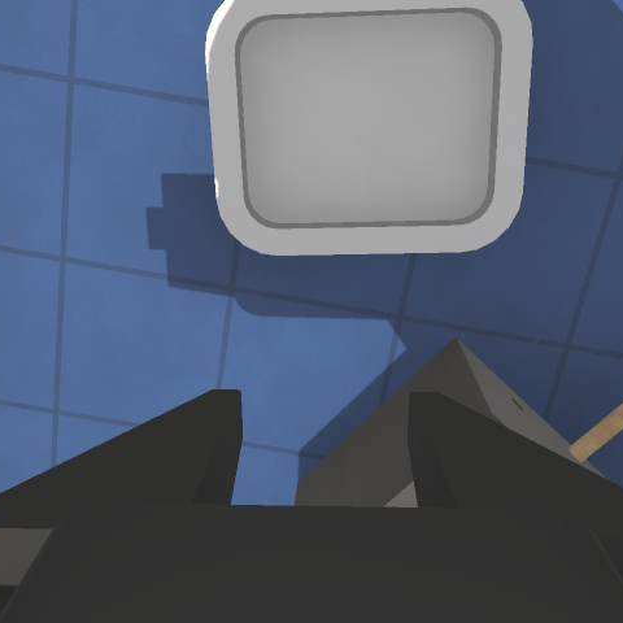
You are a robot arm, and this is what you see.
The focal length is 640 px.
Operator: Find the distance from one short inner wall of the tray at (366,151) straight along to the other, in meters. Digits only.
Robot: 0.061
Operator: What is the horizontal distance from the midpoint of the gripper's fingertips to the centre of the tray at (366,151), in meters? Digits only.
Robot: 0.057
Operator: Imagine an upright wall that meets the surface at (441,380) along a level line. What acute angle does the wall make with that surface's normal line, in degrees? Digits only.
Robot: 90
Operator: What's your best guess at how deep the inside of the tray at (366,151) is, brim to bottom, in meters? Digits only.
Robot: 0.008
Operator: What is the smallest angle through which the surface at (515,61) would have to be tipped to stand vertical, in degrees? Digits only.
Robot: 90
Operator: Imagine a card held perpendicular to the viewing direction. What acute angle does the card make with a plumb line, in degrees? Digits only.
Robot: 72
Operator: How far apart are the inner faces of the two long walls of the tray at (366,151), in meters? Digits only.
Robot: 0.049
